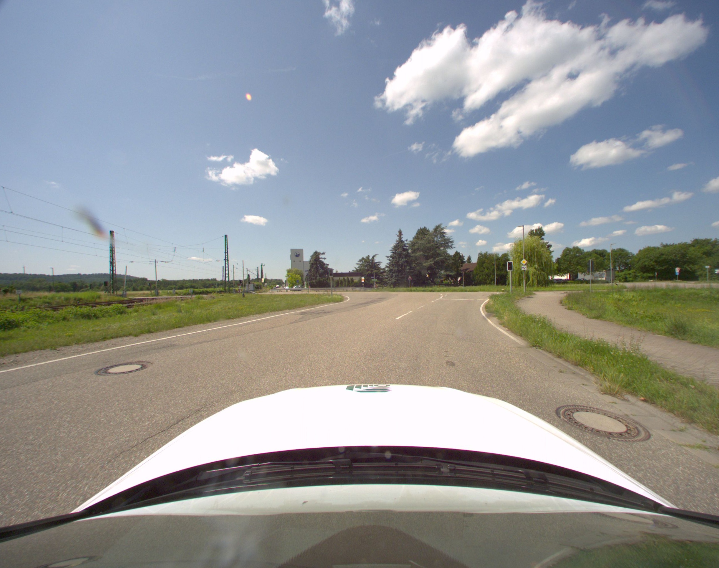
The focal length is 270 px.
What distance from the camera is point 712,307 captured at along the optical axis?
18.6m

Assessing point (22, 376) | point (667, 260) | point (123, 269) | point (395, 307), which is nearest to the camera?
point (22, 376)

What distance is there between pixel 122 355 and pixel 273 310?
9754 mm

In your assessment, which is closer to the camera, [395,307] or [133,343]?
[133,343]

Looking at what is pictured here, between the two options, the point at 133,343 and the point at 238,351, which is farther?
the point at 133,343

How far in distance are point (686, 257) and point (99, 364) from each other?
365 feet

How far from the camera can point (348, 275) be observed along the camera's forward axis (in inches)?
2901

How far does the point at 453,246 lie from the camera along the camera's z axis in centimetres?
7211

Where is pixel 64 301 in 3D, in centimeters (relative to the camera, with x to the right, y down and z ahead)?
(-3791, 237, 3401)

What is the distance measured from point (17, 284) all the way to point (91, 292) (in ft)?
44.7

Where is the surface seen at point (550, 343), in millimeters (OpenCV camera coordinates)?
(3946, 1274, 5696)

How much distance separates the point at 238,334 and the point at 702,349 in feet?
37.1

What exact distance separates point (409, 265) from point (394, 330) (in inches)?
2288

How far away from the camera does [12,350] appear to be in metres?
6.34

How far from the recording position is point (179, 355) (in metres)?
5.60

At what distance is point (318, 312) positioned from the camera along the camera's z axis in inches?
549

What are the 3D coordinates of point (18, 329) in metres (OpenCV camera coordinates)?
(-14.09, 1.89, 10.96)

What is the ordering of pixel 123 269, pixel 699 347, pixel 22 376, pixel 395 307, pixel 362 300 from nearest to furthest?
pixel 22 376 < pixel 699 347 < pixel 395 307 < pixel 362 300 < pixel 123 269

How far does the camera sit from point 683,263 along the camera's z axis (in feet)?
229

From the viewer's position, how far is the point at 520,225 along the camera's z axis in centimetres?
2566

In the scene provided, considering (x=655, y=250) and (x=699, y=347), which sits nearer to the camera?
(x=699, y=347)

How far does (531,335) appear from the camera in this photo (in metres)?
6.59

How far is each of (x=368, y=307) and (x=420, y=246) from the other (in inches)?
2265
